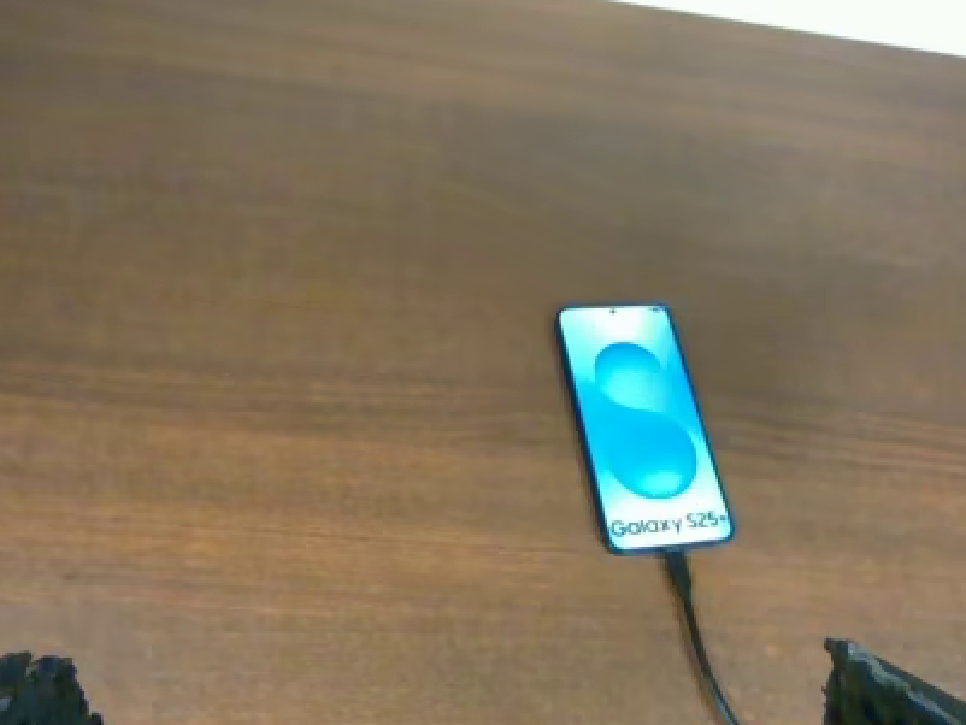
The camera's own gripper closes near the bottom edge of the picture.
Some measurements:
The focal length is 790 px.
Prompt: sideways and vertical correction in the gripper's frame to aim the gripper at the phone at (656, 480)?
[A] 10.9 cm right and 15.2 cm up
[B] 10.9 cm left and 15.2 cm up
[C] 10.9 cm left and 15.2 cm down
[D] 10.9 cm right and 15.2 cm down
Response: [D] 10.9 cm right and 15.2 cm down

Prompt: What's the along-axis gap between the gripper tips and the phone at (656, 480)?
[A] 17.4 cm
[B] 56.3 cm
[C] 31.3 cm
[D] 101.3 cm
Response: [C] 31.3 cm

